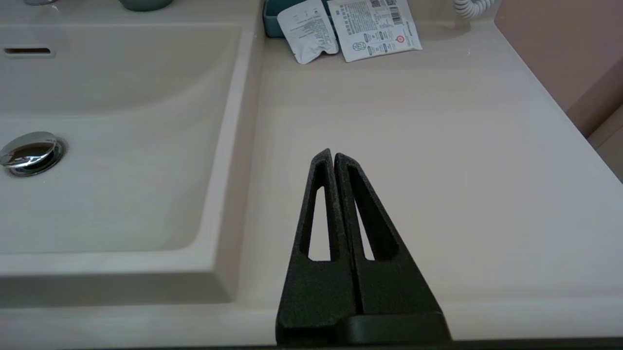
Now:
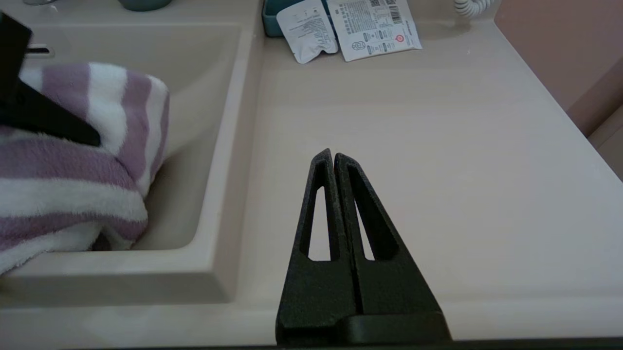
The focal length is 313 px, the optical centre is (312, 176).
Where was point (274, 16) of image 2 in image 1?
[275, 17]
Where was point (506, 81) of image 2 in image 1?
[506, 82]
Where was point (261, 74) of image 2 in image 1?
[262, 74]
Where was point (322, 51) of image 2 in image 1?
[323, 52]
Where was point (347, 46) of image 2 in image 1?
[348, 47]
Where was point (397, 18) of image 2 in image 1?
[397, 19]
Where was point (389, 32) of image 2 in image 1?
[389, 33]
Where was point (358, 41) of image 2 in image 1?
[359, 41]
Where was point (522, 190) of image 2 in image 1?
[523, 191]
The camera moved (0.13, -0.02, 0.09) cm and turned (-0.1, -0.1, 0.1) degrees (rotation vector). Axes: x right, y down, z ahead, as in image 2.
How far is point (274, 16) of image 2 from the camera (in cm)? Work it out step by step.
In image 1: (275, 17)
Lens distortion: small
With the camera's turn undone = (275, 17) rotated by (0.1, 0.1, -0.1) degrees = (275, 16)
Disparity in x = 275 - 274 = 1 px, too small to triangulate
Estimated depth ~ 44.2 cm
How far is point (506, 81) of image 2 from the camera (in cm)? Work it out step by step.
In image 1: (506, 82)
Lens distortion: small
With the camera's turn undone = (506, 82) rotated by (0.1, 0.1, -0.1) degrees = (507, 81)
Disparity in x = 507 - 506 = 1 px, too small to triangulate
Estimated depth ~ 41.3 cm
